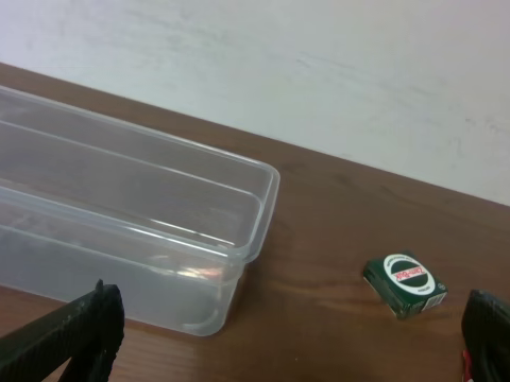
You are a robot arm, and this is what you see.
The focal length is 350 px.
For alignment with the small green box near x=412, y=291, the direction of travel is right.
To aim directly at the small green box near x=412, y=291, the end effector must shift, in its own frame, down.
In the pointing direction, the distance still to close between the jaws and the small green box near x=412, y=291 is 7.6 in.
